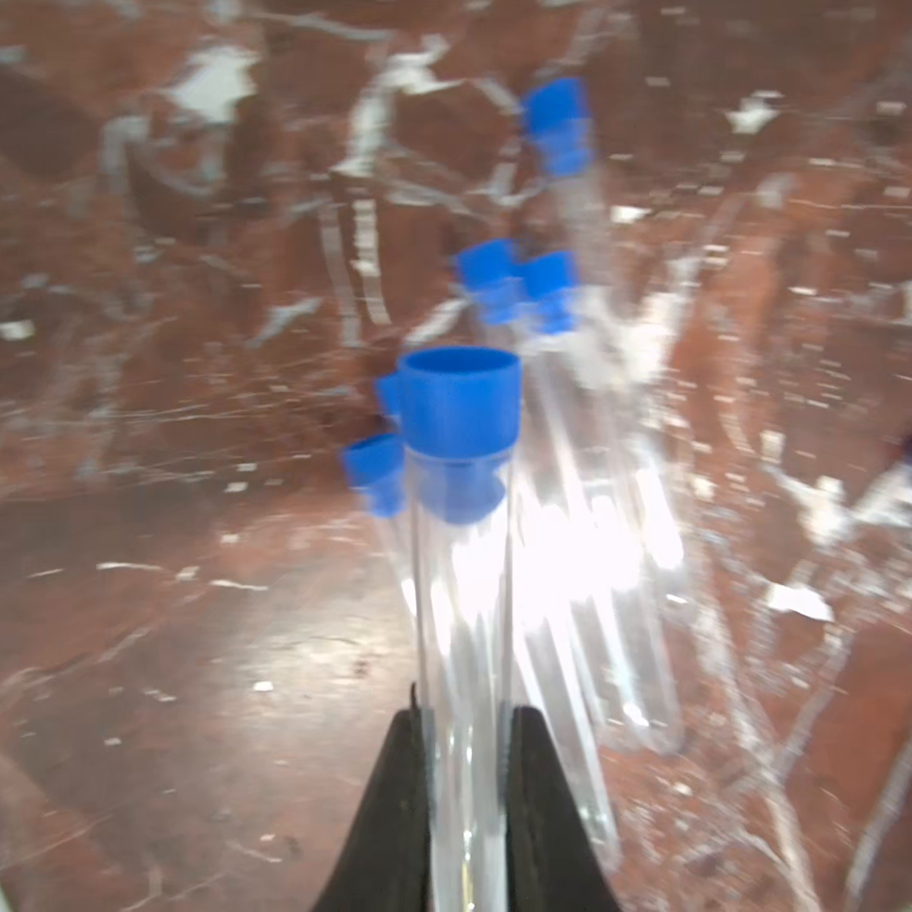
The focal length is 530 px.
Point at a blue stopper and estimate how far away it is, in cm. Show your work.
Pixel: (376, 457)
Opposite edges: (368, 439), (392, 515)
Apparent size = √((392 - 368)² + (515 - 439)²) = 80 px
True size ≈ 2.2 cm
Distance from the camera = focal length · true size / apparent size = 530 · 2.2 / 80 = 14.6 cm
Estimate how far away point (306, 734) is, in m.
0.166
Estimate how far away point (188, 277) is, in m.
0.142
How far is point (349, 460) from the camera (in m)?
0.146
